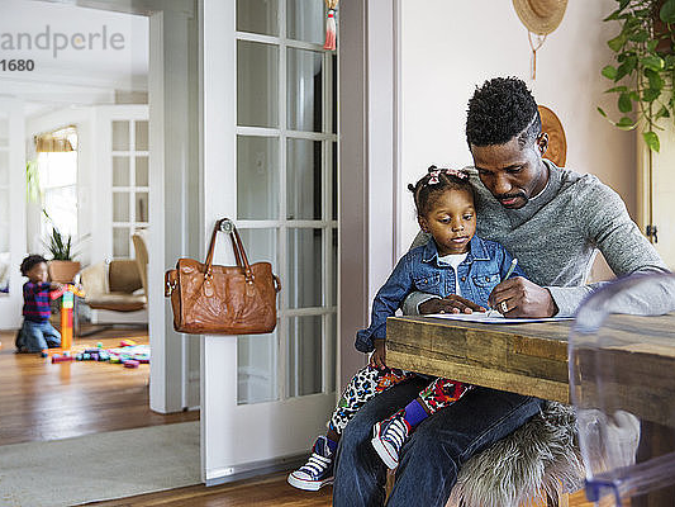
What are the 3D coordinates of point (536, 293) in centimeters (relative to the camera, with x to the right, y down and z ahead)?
(43, 9, 165)

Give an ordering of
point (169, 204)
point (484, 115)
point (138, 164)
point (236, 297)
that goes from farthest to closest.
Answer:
1. point (138, 164)
2. point (169, 204)
3. point (236, 297)
4. point (484, 115)

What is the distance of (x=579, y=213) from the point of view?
1967 millimetres

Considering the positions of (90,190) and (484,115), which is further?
(90,190)

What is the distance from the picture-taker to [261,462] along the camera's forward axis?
113 inches

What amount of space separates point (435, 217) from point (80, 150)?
6902mm

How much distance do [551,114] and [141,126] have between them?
5623mm

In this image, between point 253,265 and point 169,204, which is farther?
point 169,204

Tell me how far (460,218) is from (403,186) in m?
0.78

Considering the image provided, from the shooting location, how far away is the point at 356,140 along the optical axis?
2795 millimetres

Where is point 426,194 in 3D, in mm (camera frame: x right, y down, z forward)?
(240, -159, 2070)

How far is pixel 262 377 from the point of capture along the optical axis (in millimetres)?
2914

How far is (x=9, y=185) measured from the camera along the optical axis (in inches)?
291

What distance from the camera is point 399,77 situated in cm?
279

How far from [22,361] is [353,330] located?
3726mm

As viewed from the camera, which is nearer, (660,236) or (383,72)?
(383,72)

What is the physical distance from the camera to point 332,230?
307 cm

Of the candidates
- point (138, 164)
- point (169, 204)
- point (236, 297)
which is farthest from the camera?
point (138, 164)

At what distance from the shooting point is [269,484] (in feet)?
9.05

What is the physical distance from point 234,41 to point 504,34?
110cm

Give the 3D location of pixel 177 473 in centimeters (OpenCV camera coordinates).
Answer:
(-61, 84, 291)

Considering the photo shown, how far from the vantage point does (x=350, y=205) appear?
283 centimetres

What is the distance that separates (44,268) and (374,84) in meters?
4.32
